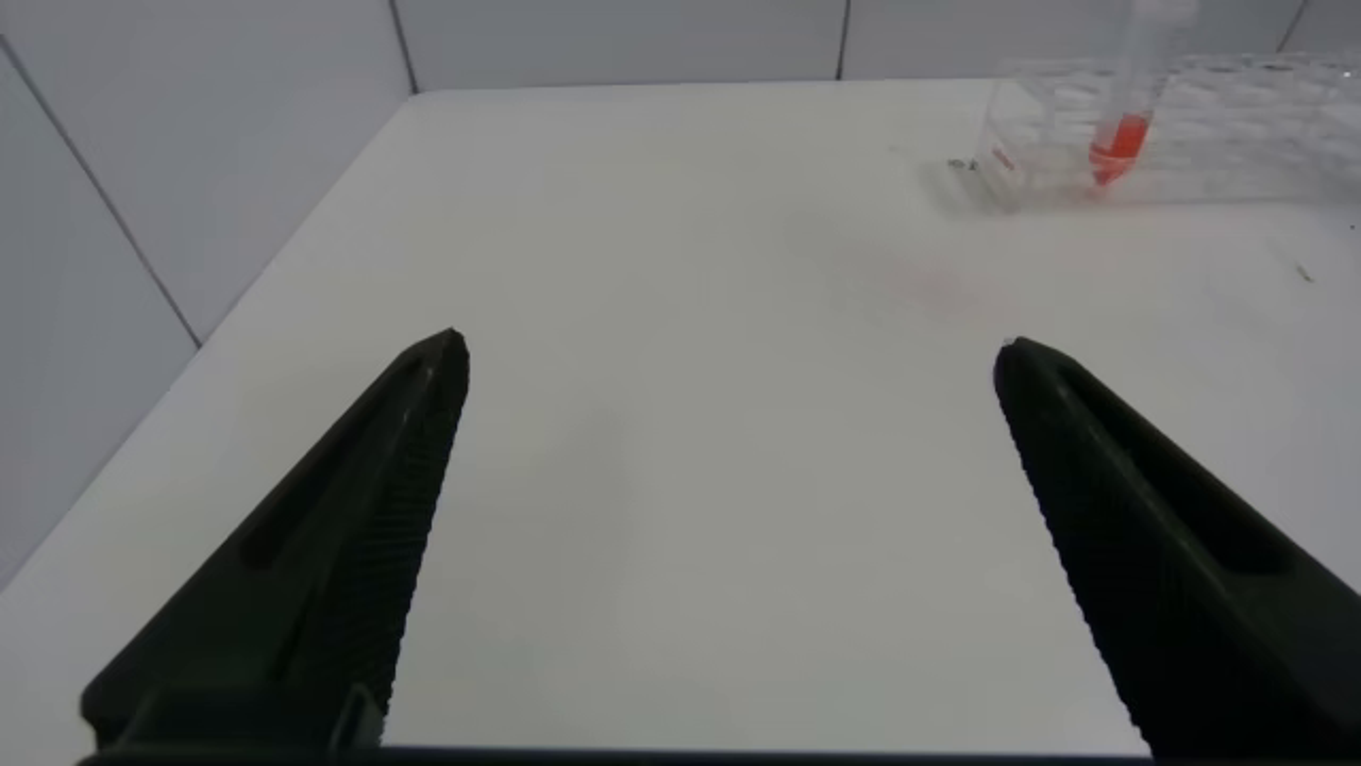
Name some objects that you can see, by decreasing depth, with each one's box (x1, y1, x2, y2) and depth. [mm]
1. clear plastic tube rack: [974, 53, 1361, 209]; 512 mm
2. test tube with red liquid: [1089, 0, 1199, 187]; 387 mm

